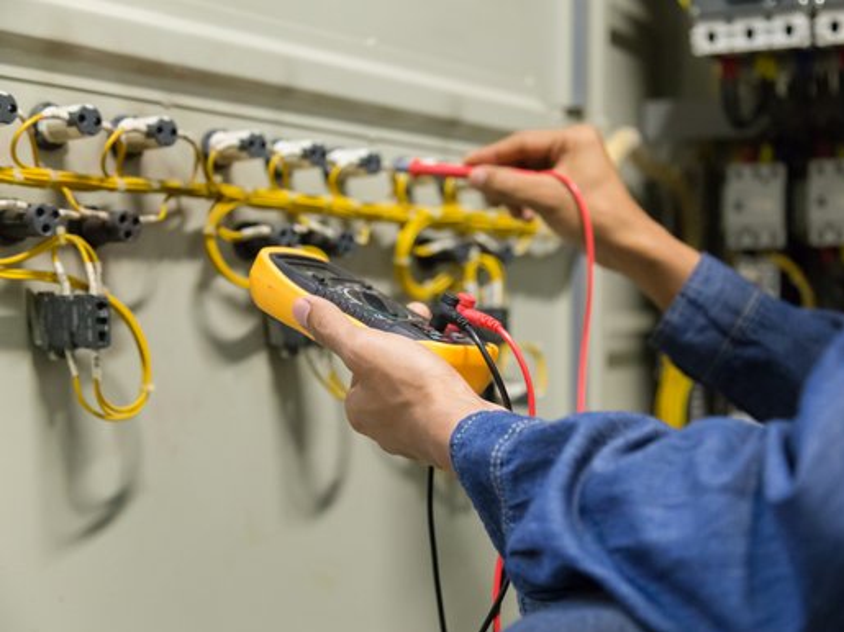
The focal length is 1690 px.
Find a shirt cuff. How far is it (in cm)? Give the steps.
Pixel: (487, 464)
Edge pixels: (485, 411), (500, 552)
Apparent size = sqrt((500 - 485)**2 + (552 - 411)**2) = 142 px
True size ~ 8.5 cm
Distance from the camera = focal length * true size / apparent size = 1690 * 8.5 / 142 = 101.2 cm
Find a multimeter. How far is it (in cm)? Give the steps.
Pixel: (358, 305)
Edge pixels: (253, 262), (495, 357)
Apparent size = sqrt((495 - 253)**2 + (357 - 262)**2) = 260 px
True size ~ 17.8 cm
Distance from the camera = focal length * true size / apparent size = 1690 * 17.8 / 260 = 115.7 cm
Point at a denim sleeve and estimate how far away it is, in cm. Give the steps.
Pixel: (744, 339)
Edge pixels: (671, 305), (808, 372)
Apparent size = sqrt((808 - 671)**2 + (372 - 305)**2) = 153 px
True size ~ 12.9 cm
Distance from the camera = focal length * true size / apparent size = 1690 * 12.9 / 153 = 142.5 cm
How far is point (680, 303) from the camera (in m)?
1.429
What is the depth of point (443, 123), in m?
1.493
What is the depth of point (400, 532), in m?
1.447
